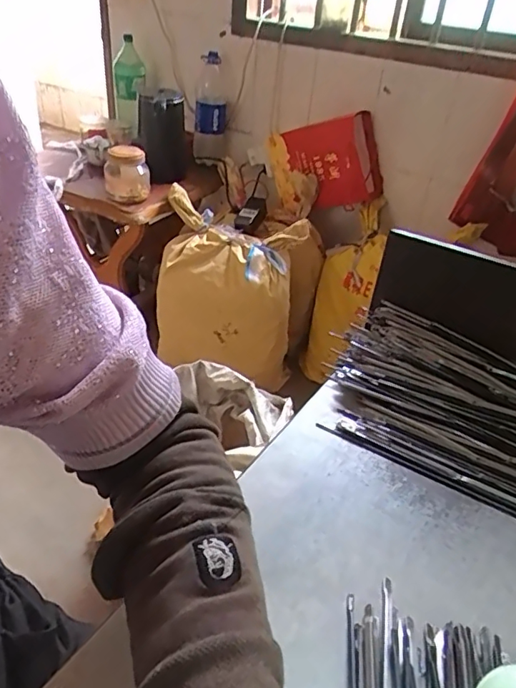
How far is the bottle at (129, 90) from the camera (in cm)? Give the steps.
Endpoints: (132, 36), (132, 137)
True size: about 28.9 cm
Size in the image = 137 - 36 = 101 px
Focal length: about 520 px
Distance = focal length * true size / size in the image = 520 * 28.9 / 101 = 148.8 cm
